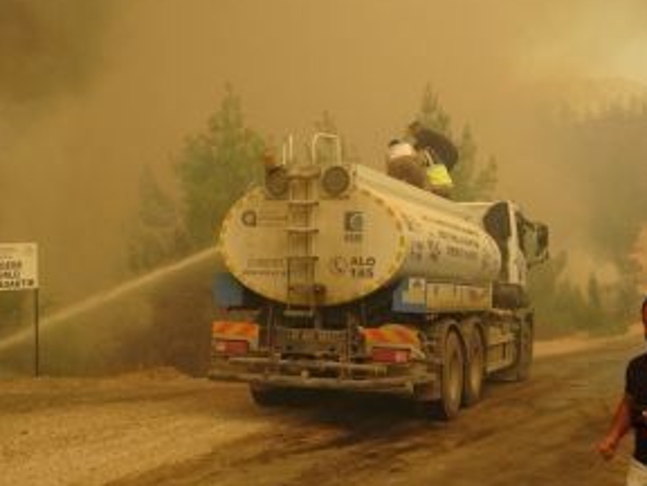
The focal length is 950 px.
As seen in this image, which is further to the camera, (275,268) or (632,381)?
(275,268)

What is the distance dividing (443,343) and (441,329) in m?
0.20

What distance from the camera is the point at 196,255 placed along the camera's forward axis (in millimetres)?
34487

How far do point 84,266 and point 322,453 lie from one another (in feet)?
123

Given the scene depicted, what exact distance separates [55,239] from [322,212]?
1558 inches

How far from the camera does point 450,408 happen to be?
13.4m

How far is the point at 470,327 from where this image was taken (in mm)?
14878

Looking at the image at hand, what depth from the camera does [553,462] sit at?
1053 centimetres

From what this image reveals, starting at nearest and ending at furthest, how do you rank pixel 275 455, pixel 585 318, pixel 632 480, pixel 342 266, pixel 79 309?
pixel 632 480
pixel 275 455
pixel 342 266
pixel 79 309
pixel 585 318

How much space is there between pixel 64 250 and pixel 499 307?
3558 centimetres

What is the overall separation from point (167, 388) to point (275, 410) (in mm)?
4280

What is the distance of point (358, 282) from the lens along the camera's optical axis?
12.7 meters

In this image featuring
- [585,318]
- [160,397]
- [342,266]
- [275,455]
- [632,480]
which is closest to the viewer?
[632,480]

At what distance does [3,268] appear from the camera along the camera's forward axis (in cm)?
1880

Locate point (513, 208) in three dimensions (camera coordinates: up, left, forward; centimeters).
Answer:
(67, -360, 1848)

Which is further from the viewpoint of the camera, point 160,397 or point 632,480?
point 160,397

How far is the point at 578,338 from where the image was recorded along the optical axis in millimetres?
42343

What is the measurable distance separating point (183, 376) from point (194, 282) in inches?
511

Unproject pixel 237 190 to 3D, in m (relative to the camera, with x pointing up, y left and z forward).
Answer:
(1.91, 3.16, 34.38)

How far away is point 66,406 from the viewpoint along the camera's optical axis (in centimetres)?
1424

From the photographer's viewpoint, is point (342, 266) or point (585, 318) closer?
point (342, 266)

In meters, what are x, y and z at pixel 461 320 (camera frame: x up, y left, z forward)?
(-1.18, -2.09, 14.79)

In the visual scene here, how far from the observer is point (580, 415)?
46.7 feet
